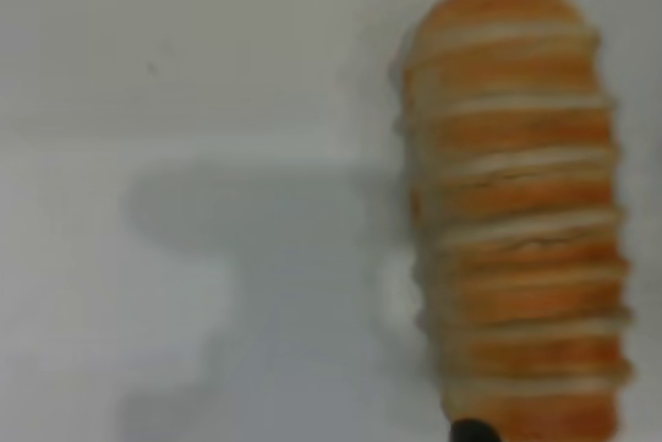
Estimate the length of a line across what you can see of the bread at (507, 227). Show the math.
Actual size ~ 6.4 cm
Edges: (415, 236), (622, 216)
Apparent size = sqrt((622 - 415)**2 + (236 - 216)**2) = 208 px
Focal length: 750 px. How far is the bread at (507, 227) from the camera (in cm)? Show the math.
Depth = focal length * actual size / apparent size = 750 * 6.4 / 208 = 23.1 cm
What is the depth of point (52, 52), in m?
0.240
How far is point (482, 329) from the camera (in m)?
0.221
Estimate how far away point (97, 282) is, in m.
0.243
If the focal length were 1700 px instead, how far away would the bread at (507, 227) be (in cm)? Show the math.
Depth = focal length * actual size / apparent size = 1700 * 6.4 / 208 = 52.3 cm
